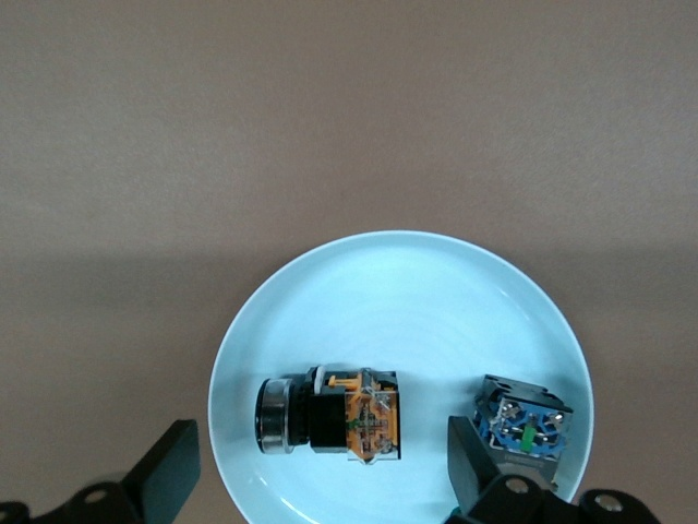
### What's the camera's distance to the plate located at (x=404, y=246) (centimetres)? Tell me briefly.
The plate located at (x=404, y=246) sits 19.8cm from the camera.

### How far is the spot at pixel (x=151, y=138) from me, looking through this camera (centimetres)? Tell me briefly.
The spot at pixel (x=151, y=138) appears at a camera distance of 20.7cm.

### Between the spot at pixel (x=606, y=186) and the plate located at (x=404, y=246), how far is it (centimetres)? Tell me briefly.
Between the plate located at (x=404, y=246) and the spot at pixel (x=606, y=186), the distance is 10.0cm.

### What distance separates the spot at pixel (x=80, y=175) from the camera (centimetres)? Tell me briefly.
In this image, the depth of the spot at pixel (x=80, y=175) is roughly 21.1cm.

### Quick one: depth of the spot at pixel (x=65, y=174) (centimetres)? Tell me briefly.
The spot at pixel (x=65, y=174) appears at a camera distance of 21.2cm.

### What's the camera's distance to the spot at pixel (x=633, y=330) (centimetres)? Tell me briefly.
Seen from the camera, the spot at pixel (x=633, y=330) lies at a depth of 20.4cm.

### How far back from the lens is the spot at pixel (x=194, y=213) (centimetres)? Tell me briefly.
From where the picture was taken, the spot at pixel (x=194, y=213) is about 21.0cm away.

